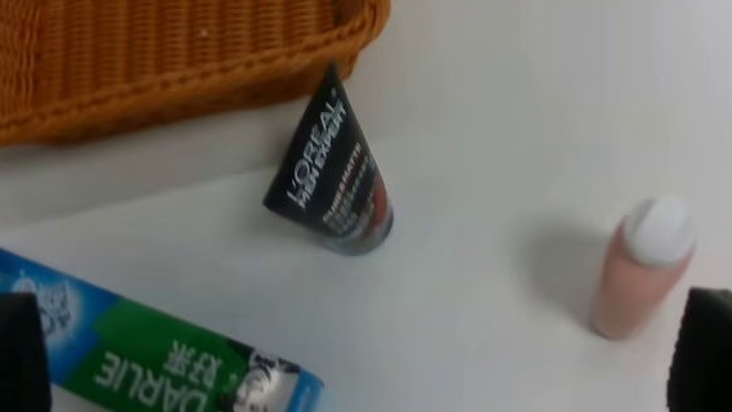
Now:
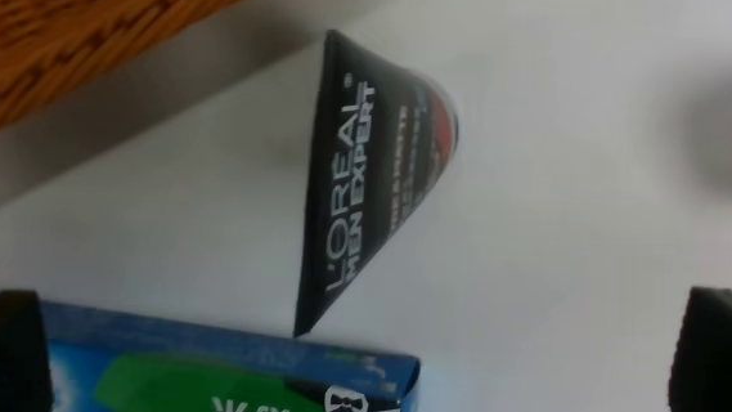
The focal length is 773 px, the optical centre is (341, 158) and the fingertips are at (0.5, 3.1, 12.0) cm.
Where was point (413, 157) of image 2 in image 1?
[357, 184]
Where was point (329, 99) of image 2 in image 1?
[321, 97]
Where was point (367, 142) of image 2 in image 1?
[333, 137]
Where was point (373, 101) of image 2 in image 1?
[343, 119]
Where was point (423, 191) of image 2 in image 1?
[357, 220]
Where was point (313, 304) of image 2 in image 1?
[278, 197]
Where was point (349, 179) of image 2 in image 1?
[318, 147]
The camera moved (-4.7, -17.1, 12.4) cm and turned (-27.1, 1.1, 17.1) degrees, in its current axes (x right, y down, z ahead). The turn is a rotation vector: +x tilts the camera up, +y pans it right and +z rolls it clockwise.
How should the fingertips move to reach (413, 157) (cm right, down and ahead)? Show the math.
Match in image 1: (357, 184)
Lens distortion: small
Without the rotation = (357, 184) rotated by (27.1, -1.1, -17.1) degrees = (292, -204)
Shift in y = -204 - 157 = -361 px
Pixels from centre = -204 - 158 = -362 px
Depth = (focal length · move down - pixels from centre · move ahead) / shift = (773 · (-17.1) - (-362) · 12.4) / (-361) = (-13218.3 - (-4488.8)) / (-361) = -8729.5 / (-361) = 24.2 cm
Right of the camera = (x - centre x) · depth / focal length = (413 - 341) · 24.2 / 773 = 2.3 cm
Down from the camera = (y - centre y) · depth / focal length = (157 - 158) · 24.2 / 773 = 0.0 cm
From the fingertips = (right, down, depth) - fingertips = (2.3, 0.0, 24.2) - (0.5, 3.1, 12.0) = (1.8, -3.1, 12.2) cm
If I closed now, would that point be between the fingertips? no
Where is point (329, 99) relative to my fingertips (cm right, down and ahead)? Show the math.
Match in image 1: (321, 97)
Lens distortion: small
Without the rotation = (321, 97) rotated by (27.1, -1.1, -17.1) degrees = (220, -298)
Shift in y = -298 - 99 = -397 px
Pixels from centre = -298 - 158 = -456 px
Depth = (focal length · move down - pixels from centre · move ahead) / shift = (773 · (-17.1) - (-456) · 12.4) / (-397) = (-13218.3 - (-5654.4)) / (-397) = -7563.9 / (-397) = 19.1 cm
Right of the camera = (x - centre x) · depth / focal length = (329 - 341) · 19.1 / 773 = -0.3 cm
Down from the camera = (y - centre y) · depth / focal length = (99 - 158) · 19.1 / 773 = -1.5 cm
From the fingertips = (right, down, depth) - fingertips = (-0.3, -1.5, 19.1) - (0.5, 3.1, 12.0) = (-0.8, -4.6, 7.1) cm
If I closed now, would that point be between the fingertips? no
